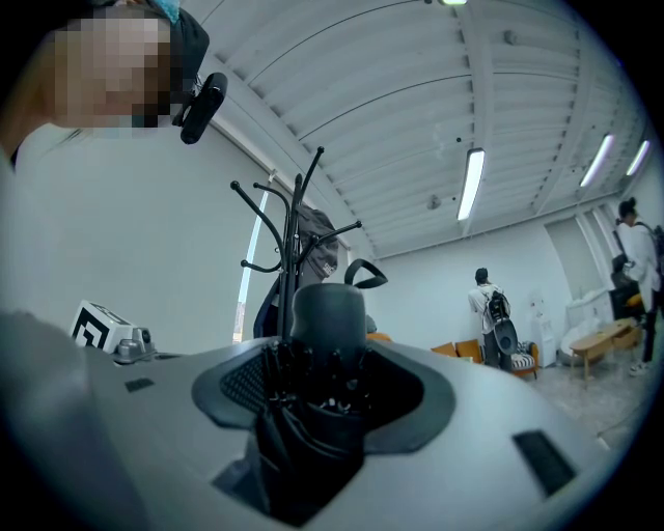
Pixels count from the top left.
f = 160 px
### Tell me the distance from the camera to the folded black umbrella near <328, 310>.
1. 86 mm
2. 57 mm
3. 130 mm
1. 86 mm

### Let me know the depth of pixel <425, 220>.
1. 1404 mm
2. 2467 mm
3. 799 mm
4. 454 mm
2. 2467 mm

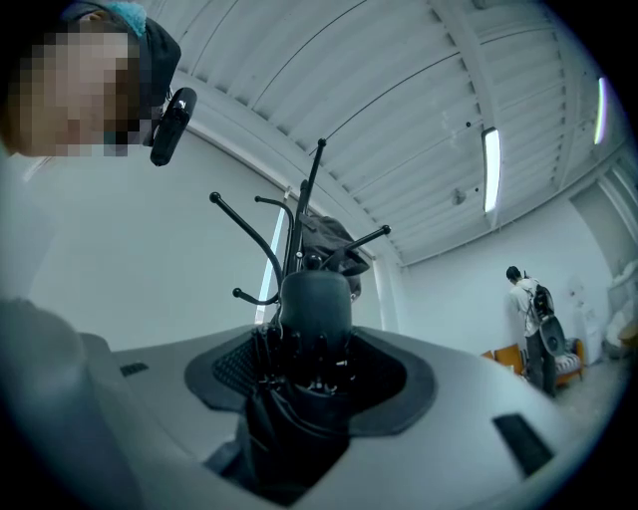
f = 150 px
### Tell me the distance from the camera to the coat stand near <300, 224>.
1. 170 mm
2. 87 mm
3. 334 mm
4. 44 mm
3. 334 mm

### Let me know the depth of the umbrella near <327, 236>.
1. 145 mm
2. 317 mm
2. 317 mm

